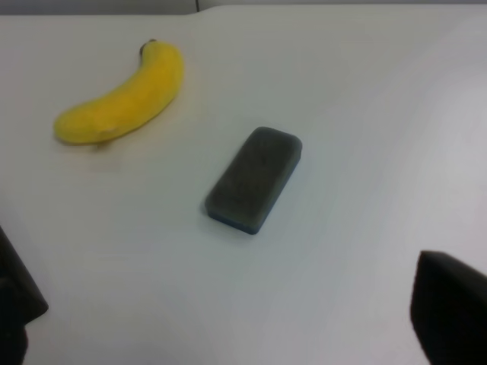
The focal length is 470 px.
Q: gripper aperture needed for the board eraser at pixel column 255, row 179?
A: 5.6 centimetres
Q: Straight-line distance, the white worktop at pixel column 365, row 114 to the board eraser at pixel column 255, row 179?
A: 15.5 centimetres
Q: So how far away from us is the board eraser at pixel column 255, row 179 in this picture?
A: 43.4 centimetres
